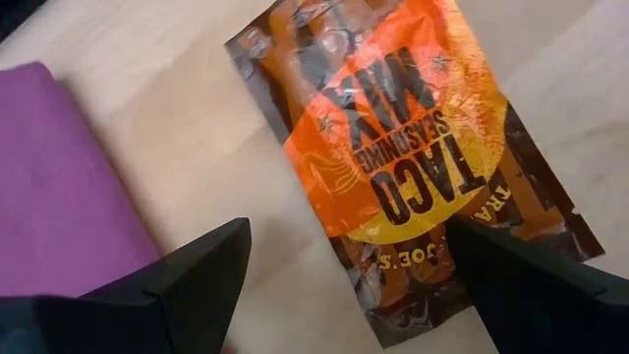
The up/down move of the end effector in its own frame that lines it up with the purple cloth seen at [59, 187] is 1.6 cm up.
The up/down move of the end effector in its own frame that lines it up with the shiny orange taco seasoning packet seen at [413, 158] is 2.7 cm up.
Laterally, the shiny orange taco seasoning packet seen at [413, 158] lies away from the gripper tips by 2.0 cm right.
